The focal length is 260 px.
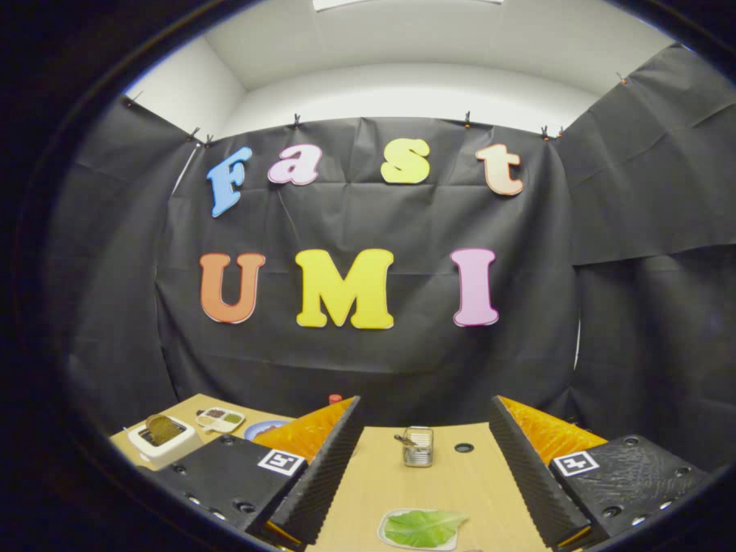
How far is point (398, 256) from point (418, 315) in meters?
0.243

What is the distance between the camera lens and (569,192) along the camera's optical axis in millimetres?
793

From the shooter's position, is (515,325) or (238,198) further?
(238,198)

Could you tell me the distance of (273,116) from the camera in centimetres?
109.6

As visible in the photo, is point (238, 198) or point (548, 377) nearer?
point (548, 377)

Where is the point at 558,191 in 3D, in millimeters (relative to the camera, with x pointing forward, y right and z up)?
(805, 750, 415)

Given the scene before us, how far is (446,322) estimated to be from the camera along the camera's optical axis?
0.847 m

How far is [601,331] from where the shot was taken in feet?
1.934

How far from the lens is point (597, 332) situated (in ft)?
1.998

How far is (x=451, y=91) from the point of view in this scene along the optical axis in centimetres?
97.2

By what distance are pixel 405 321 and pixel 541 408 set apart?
0.673m

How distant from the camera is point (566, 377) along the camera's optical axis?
0.697 m

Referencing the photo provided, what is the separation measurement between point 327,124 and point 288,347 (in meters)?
1.096

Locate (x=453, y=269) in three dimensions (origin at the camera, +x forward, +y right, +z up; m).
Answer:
(0.869, 0.292, 0.028)

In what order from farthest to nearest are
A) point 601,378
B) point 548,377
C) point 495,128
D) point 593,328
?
point 495,128 > point 548,377 > point 593,328 > point 601,378

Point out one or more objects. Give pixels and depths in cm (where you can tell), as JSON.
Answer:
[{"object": "small metal basket", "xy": [418, 446], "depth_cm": 51.1}, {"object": "white toaster", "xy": [167, 450]}, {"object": "leafy greens", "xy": [425, 527]}, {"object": "divided tray", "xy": [221, 419]}, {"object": "square black-and-white marker tag", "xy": [281, 461]}, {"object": "blue plate", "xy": [262, 426], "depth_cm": 65.6}]

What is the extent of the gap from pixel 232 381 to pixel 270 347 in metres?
0.285

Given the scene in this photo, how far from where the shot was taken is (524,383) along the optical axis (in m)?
0.752
